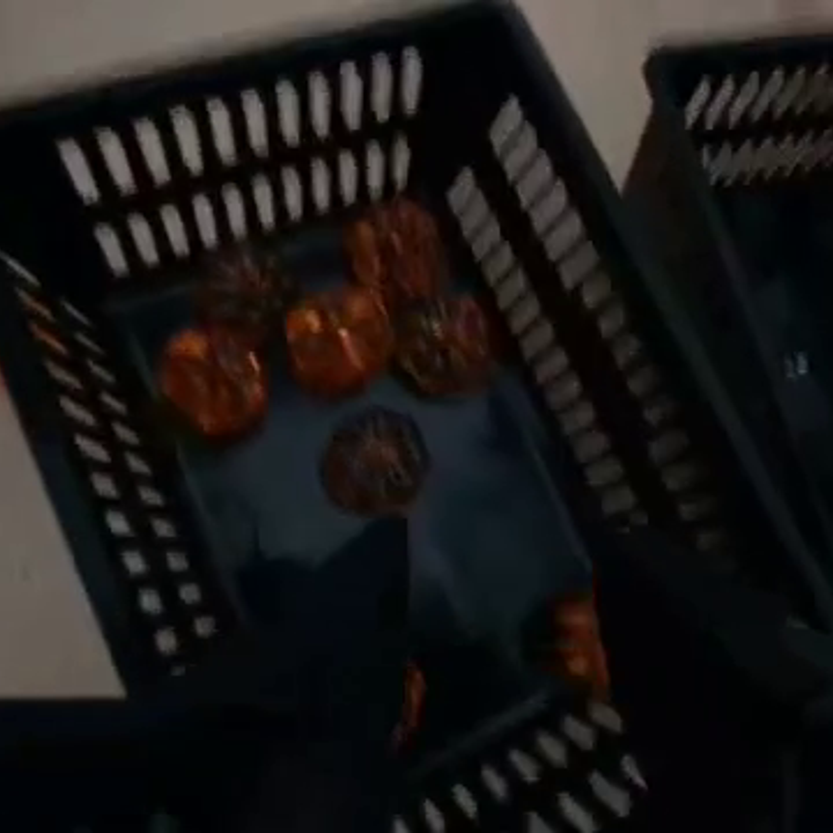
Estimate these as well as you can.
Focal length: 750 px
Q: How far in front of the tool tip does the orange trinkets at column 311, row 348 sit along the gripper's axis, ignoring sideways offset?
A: Approximately 73 mm
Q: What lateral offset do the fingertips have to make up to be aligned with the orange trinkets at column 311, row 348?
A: Left by 42 mm
